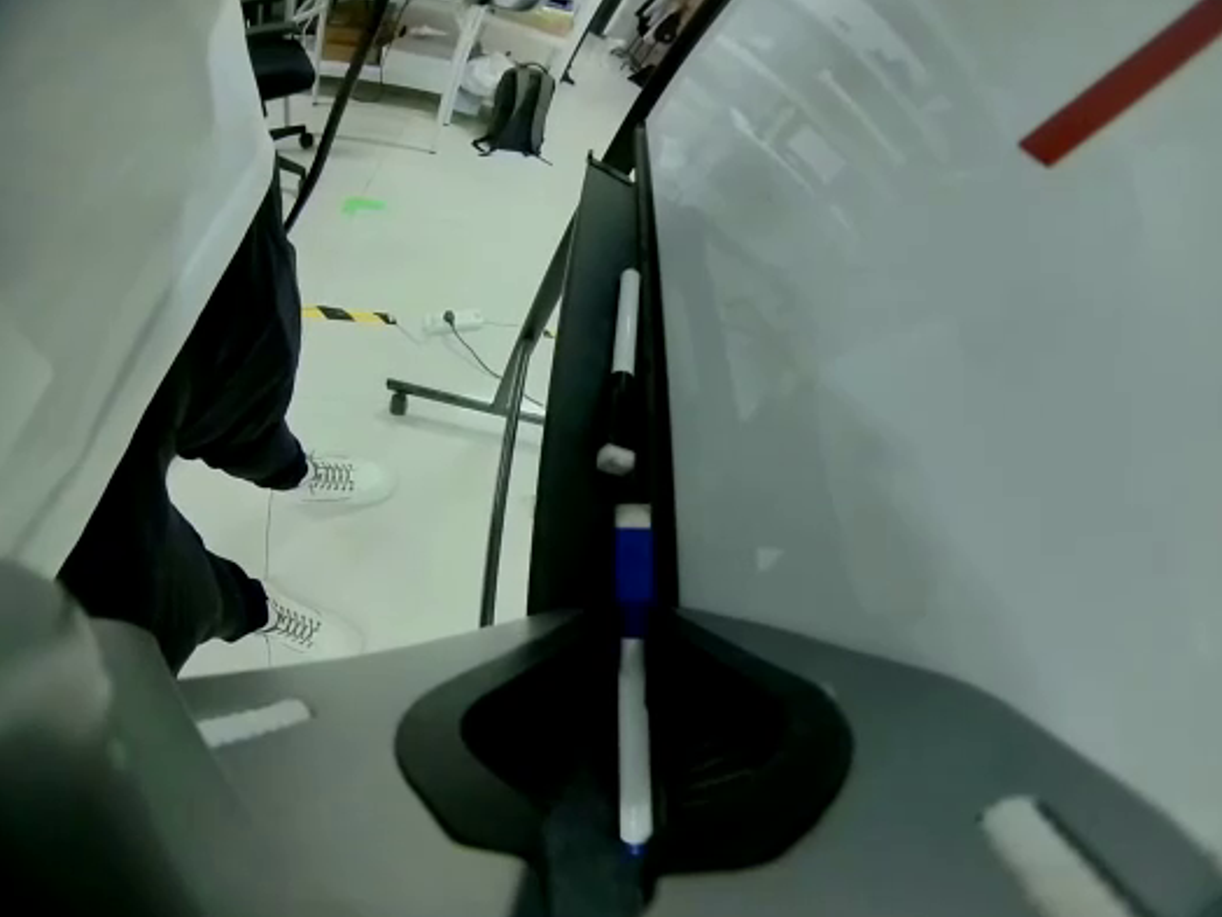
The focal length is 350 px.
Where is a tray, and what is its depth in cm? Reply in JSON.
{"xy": [577, 444], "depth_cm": 13.0}
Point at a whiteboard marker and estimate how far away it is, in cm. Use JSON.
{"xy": [630, 701], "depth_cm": 10.5}
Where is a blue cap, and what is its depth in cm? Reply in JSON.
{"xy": [635, 558], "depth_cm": 12.0}
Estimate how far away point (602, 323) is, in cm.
16.0
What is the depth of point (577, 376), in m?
0.141
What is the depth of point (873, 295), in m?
0.073
